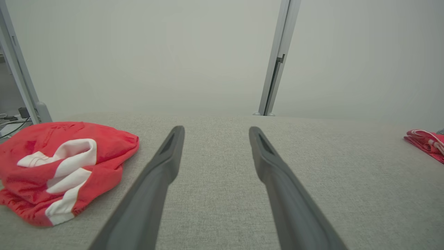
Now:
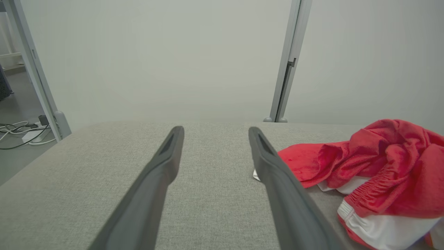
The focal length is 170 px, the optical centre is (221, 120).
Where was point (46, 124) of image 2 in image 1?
[26, 117]
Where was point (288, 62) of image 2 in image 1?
[277, 58]
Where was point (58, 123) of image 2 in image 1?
[39, 116]
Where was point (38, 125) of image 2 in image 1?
[18, 118]
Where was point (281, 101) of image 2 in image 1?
[270, 96]
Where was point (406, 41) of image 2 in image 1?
[389, 40]
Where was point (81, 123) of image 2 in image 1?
[64, 115]
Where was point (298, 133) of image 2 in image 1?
[285, 125]
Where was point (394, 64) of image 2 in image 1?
[377, 63]
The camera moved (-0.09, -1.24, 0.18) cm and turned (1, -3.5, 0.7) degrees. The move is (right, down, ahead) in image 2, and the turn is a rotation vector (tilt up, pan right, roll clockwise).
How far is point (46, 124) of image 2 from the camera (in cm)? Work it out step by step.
In image 1: (26, 117)
Lens distortion: too large to triangulate
Depth ≈ 104.9 cm
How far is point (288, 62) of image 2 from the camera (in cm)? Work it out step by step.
In image 1: (277, 58)
Lens distortion: small
With the camera's turn undone = (277, 58) rotated by (-1, 3.5, -0.7) degrees = (288, 59)
Parallax in y = 59 - 62 = -3 px, too small to triangulate
Depth ≈ 68.1 cm
